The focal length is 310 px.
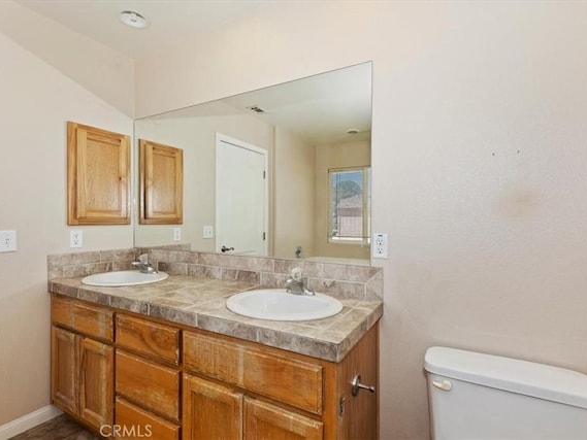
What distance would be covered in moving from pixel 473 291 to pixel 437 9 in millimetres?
1177

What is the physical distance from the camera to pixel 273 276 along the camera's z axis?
69.1 inches

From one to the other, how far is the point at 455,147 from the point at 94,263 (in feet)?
7.31

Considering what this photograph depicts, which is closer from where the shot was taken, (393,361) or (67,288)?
(393,361)

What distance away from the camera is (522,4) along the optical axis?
118 centimetres

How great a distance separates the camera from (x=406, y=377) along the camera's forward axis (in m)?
1.39

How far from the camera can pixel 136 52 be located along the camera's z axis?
2231 mm

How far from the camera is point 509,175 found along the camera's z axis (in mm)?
1207

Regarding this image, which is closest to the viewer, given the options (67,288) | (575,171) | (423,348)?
(575,171)

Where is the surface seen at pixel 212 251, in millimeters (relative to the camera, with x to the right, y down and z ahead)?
(-530, 208, 2046)

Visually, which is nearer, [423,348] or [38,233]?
[423,348]

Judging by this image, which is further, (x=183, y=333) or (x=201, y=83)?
(x=201, y=83)

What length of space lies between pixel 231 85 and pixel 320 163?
75 cm

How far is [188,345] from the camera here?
1.29m

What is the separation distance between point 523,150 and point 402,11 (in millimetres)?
789

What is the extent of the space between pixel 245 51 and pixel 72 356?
6.53 ft

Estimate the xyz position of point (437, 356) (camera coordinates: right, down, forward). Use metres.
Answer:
(0.55, 0.52, 1.19)

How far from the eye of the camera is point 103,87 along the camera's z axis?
7.06ft

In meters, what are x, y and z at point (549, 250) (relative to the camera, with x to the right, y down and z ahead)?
(0.93, 0.11, 1.15)

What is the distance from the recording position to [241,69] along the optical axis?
1.85 m

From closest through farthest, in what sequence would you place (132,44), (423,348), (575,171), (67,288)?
(575,171) < (423,348) < (67,288) < (132,44)

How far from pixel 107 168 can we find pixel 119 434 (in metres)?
1.60

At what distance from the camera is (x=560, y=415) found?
0.96 metres
